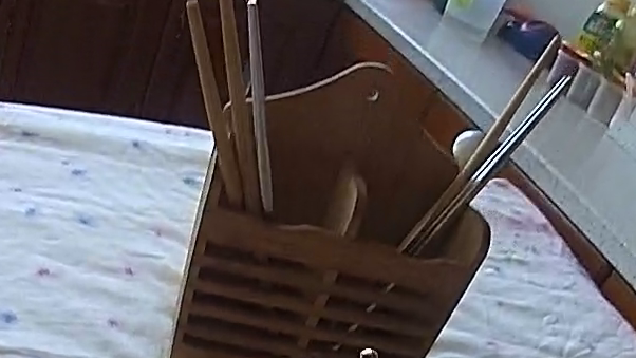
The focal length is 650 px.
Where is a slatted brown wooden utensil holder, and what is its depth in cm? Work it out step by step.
Position in the image: (282, 299)
Endpoints: (199, 207), (482, 260)
Span in pixels = √((482 − 199)² + (260 − 207)²) = 288 px
Real span ≈ 14.9 cm
Distance = focal length × real span / span in pixels = 650 × 14.9 / 288 = 33.6 cm
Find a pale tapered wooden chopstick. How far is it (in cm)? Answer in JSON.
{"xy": [482, 151], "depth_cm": 36.1}
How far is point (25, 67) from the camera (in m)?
1.186
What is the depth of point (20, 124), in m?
0.500
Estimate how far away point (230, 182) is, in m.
0.296
